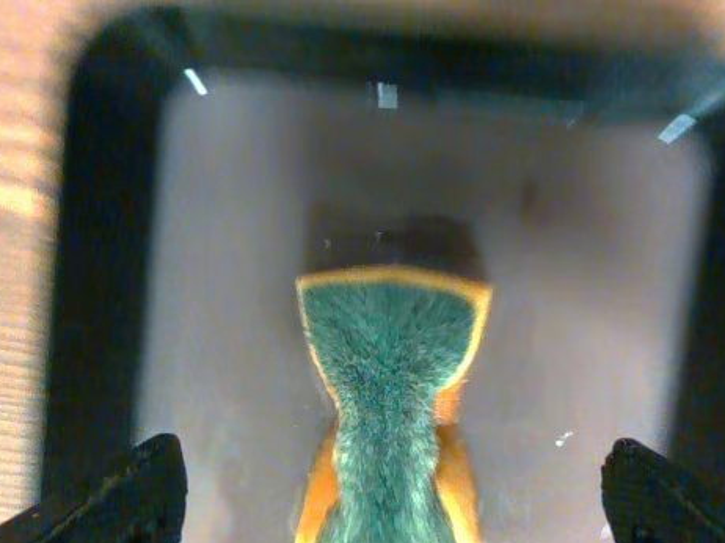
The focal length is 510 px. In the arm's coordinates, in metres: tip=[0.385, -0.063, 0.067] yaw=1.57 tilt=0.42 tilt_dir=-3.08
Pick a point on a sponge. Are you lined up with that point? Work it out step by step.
Sponge: pixel (393, 316)
Spot straight below the gripper: (396, 403)
Gap right in the image ≈ -0.002 m
Gap up in the image ≈ 0.023 m
Image right, in the arm's axes = (cos(yaw), sin(yaw)) = (cos(1.57), sin(1.57)) = (0.001, 1.000)
Image up, in the arm's axes = (-sin(yaw), cos(yaw)) = (-1.000, 0.001)
Move = gap right × image right + gap up × image up = -0.002 × (0.001, 1.000) + 0.023 × (-1.000, 0.001) = (-0.023, -0.002) m
Goal = tip + move = (0.385, -0.063) + (-0.023, -0.002) = (0.362, -0.065) m
Distance to move = √((-0.023)² + (-0.002)²) = 0.023 m
Lined up (within 0.02 m)? 0.023 ≥ 0.02, so no
